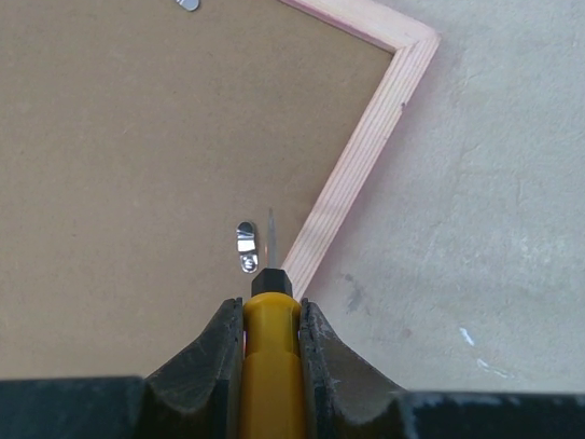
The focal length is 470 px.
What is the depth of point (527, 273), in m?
0.207
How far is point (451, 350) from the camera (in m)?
0.213
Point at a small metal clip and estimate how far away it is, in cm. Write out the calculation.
Pixel: (247, 251)
Edges: (244, 221), (249, 272)
Apparent size = sqrt((249 - 244)^2 + (272 - 221)^2) = 51 px
Actual size: about 2.4 cm
Distance from the camera = focal length * actual size / apparent size = 470 * 2.4 / 51 = 22.1 cm
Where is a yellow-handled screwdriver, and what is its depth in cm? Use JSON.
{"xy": [273, 414], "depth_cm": 9.7}
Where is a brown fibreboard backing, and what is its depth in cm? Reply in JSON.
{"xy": [64, 123], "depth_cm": 23.2}
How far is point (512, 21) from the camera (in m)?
0.204
